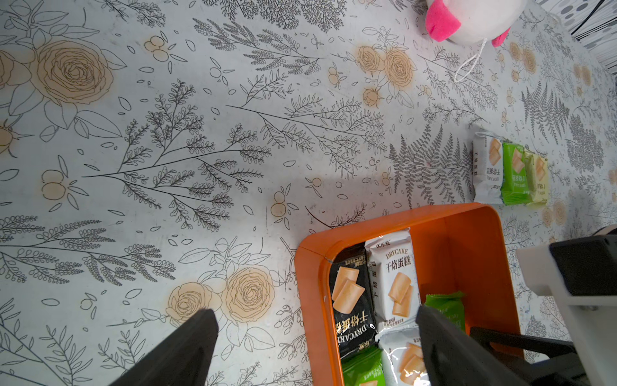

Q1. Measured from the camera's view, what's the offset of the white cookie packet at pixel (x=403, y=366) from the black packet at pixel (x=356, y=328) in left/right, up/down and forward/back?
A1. Right by 4.1 cm, down by 3.7 cm, forward by 1.4 cm.

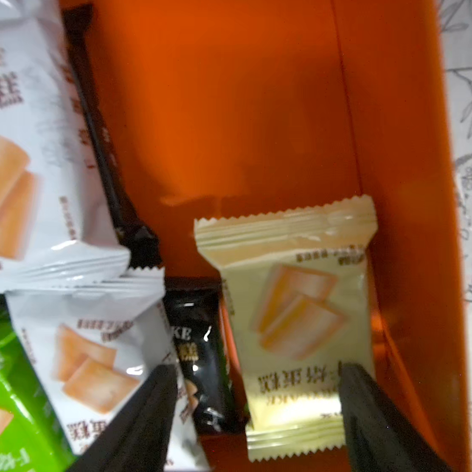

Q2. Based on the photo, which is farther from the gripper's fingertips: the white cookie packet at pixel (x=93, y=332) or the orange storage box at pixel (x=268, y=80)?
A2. The orange storage box.

